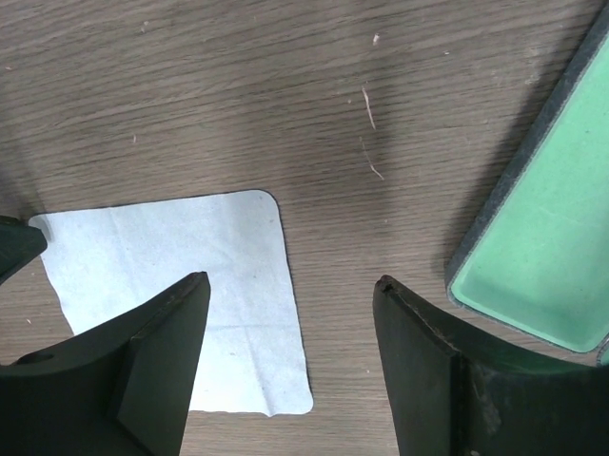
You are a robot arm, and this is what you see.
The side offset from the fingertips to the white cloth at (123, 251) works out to 8.7cm left.
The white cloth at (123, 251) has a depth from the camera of 21.4cm.
